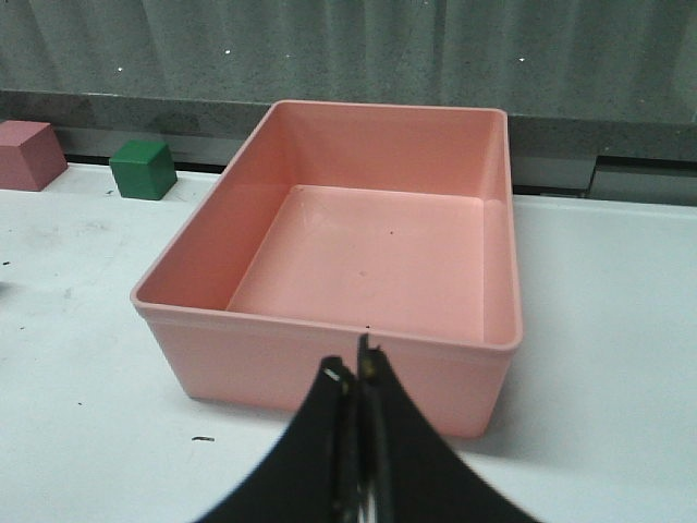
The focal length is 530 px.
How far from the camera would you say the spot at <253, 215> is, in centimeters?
In this image, the depth of the spot at <253, 215> is roughly 51.9 centimeters.

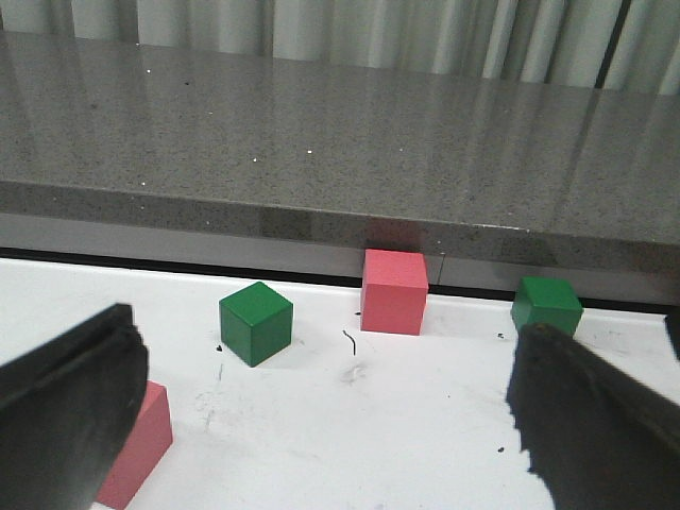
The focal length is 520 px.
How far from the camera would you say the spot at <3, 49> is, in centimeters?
In this image, the depth of the spot at <3, 49> is roughly 94.0 centimeters.

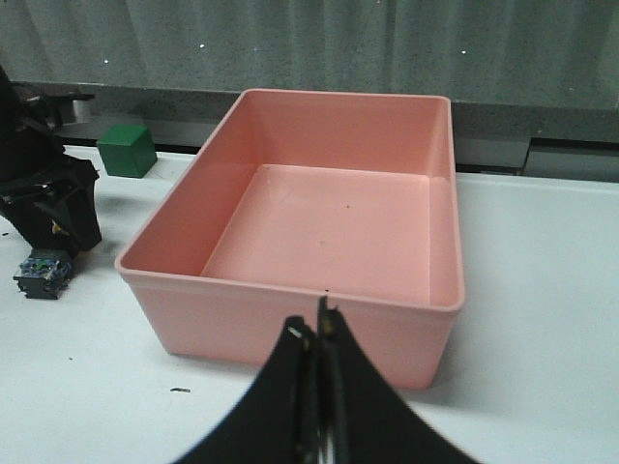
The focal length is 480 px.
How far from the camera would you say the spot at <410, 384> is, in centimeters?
In this image, the depth of the spot at <410, 384> is roughly 35.7 centimeters.

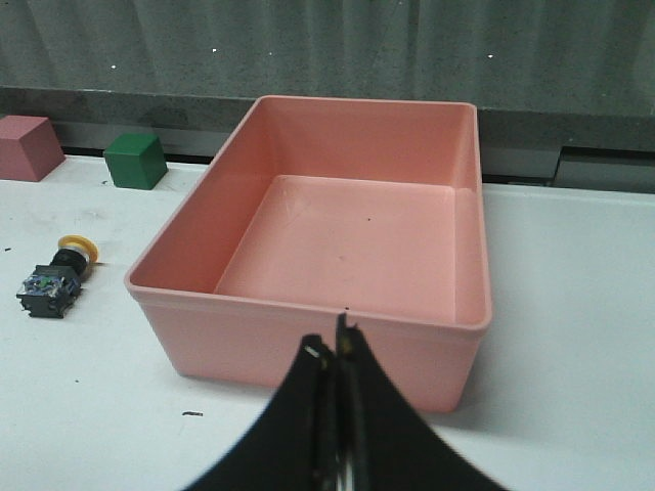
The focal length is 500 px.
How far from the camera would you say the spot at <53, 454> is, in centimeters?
In this image, the depth of the spot at <53, 454> is roughly 35.4 centimeters.

